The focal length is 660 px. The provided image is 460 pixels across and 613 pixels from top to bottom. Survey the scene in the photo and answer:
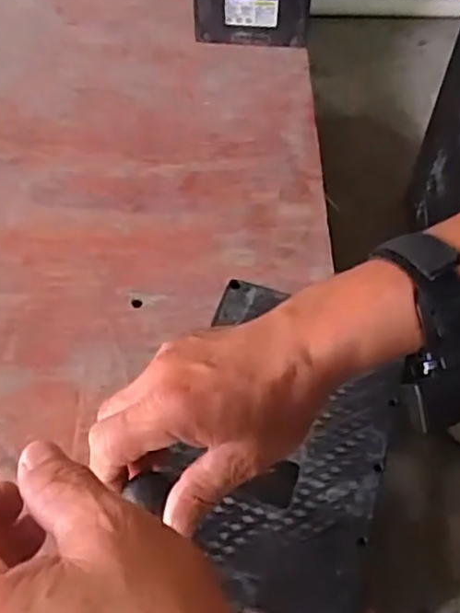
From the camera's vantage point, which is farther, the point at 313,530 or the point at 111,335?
the point at 111,335

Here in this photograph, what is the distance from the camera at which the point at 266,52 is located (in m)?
1.022

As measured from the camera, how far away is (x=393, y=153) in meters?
1.024

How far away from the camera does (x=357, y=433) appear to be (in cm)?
54.7

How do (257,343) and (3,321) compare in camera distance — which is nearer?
(257,343)

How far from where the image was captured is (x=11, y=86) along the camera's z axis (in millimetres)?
957

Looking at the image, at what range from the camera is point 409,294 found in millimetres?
336

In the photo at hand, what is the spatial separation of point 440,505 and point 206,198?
1.558ft

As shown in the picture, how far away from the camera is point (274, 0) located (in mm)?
958

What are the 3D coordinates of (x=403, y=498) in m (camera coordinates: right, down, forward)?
(0.201, 0.221, 0.767)

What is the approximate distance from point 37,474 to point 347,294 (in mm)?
176

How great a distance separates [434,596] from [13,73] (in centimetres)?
88.4

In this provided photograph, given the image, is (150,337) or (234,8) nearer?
(150,337)

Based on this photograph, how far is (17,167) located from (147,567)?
76.7 cm

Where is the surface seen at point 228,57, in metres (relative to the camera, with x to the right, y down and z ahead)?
(-0.002, -0.389, 1.020)

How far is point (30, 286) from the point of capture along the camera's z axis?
0.794 meters

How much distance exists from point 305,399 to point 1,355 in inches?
19.60

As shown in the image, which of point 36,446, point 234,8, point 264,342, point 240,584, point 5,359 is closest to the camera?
point 36,446

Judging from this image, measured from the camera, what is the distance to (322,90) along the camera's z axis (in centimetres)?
113.7

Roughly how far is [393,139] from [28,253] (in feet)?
1.954

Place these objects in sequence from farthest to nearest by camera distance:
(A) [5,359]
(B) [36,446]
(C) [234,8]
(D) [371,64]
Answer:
1. (D) [371,64]
2. (C) [234,8]
3. (A) [5,359]
4. (B) [36,446]

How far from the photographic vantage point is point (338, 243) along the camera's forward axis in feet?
3.187

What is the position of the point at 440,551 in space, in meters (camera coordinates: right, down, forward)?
(0.237, 0.275, 0.748)
